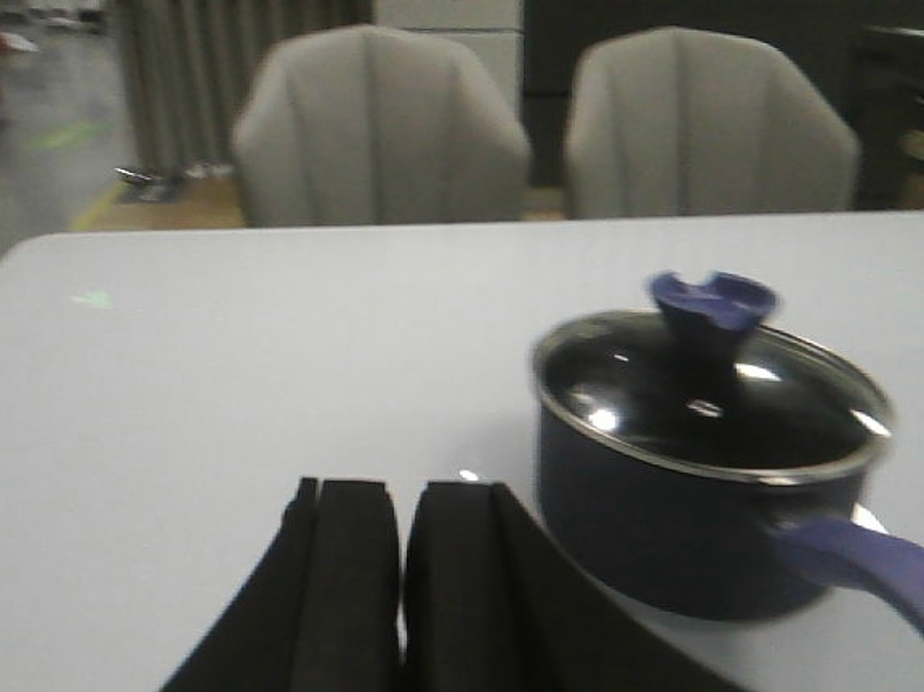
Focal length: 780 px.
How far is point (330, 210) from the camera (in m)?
1.312
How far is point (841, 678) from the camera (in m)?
0.341
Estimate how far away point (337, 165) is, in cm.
129.9
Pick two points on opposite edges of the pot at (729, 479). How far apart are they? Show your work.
Real size ≈ 16.2 cm
Opposite edges: (725, 618), (734, 276)
Size in pixels = √((734 − 725)² + (618 − 276)²) = 342 px
